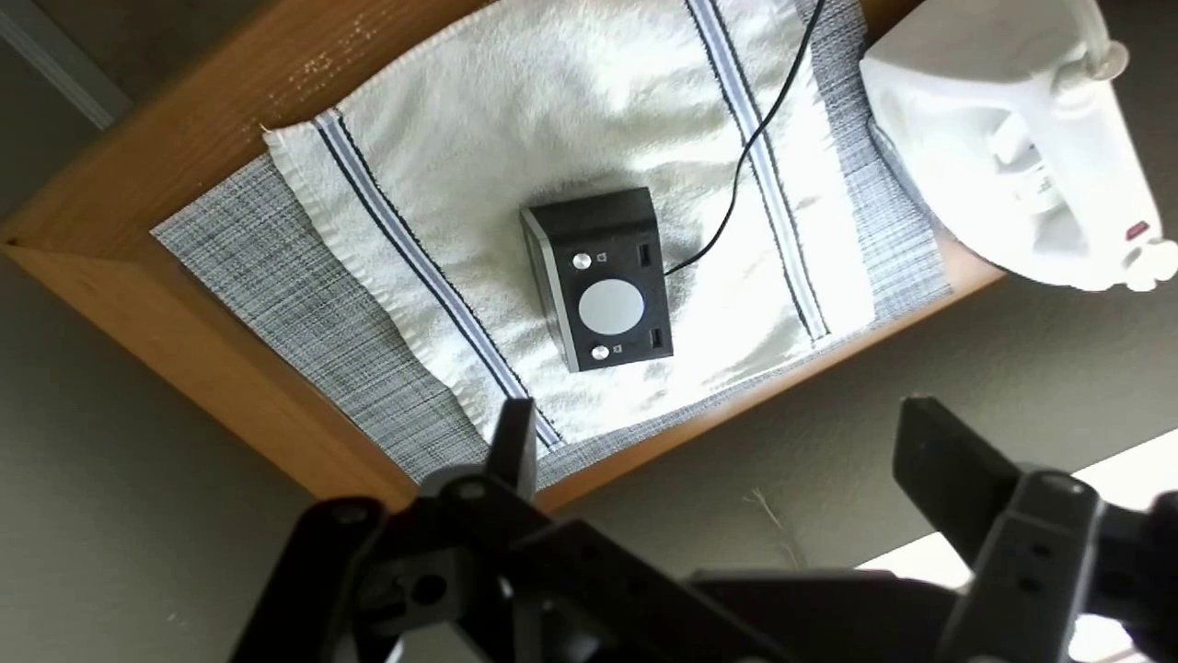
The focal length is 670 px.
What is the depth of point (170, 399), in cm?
59.7
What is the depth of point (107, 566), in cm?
64.1
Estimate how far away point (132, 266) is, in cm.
44.9
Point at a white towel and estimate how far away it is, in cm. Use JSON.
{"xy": [566, 99], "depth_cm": 40.5}
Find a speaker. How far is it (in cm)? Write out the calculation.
Pixel: (594, 251)
Edge pixels: (585, 198), (615, 365)
Size in pixels = √((615 − 585)² + (365 − 198)²) = 170 px
Actual size ≈ 11.0 cm
Distance from the camera = focal length × actual size / size in pixels = 670 × 11.0 / 170 = 43.4 cm
